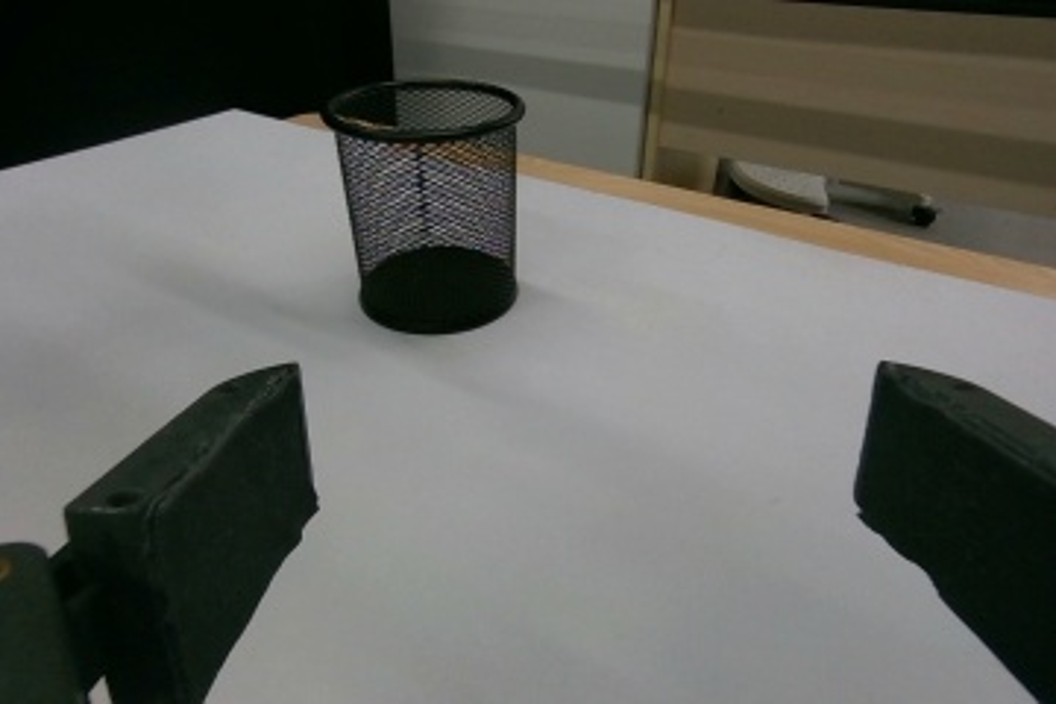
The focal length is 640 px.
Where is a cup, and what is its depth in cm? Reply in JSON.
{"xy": [429, 200], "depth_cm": 27.0}
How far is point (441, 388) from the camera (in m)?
0.275
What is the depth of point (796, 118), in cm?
131.5
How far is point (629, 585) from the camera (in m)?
0.196
